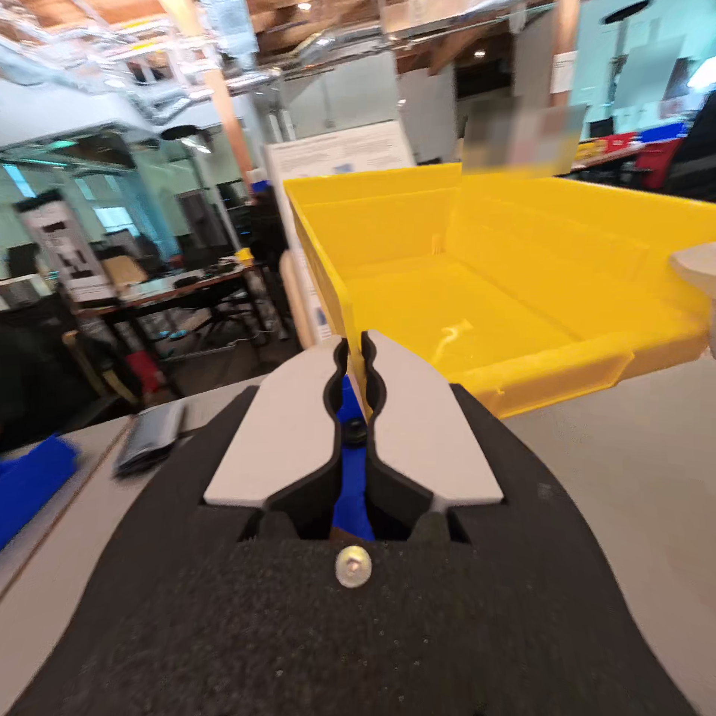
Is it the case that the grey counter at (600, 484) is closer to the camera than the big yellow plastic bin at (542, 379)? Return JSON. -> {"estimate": false}
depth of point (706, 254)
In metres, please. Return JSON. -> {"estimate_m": 0.153}
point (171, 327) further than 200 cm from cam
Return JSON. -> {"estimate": true}
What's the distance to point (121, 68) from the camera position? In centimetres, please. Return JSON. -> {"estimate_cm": 371.1}
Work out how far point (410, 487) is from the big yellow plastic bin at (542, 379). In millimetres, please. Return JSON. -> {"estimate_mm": 119}
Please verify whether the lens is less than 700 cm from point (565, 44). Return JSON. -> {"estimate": true}
